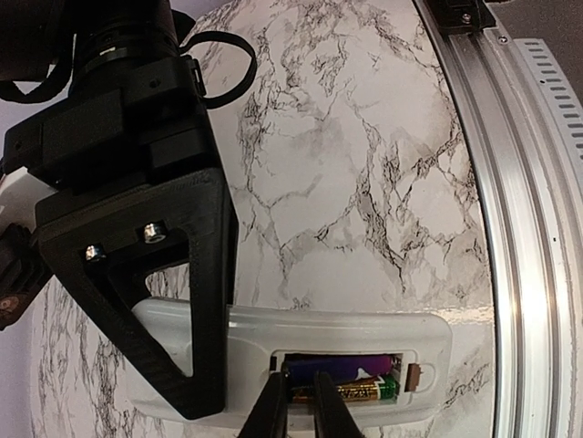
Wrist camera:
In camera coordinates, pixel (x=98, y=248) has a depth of 0.08 metres.
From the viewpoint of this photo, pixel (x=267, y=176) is 0.29 metres away.
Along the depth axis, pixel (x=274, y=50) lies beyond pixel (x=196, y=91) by 0.28 metres.
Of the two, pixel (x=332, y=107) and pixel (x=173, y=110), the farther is pixel (x=332, y=107).
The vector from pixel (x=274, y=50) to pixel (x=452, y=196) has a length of 0.29 metres.
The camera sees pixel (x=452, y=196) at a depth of 0.22 metres.
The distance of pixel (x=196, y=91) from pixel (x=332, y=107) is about 0.23 metres.
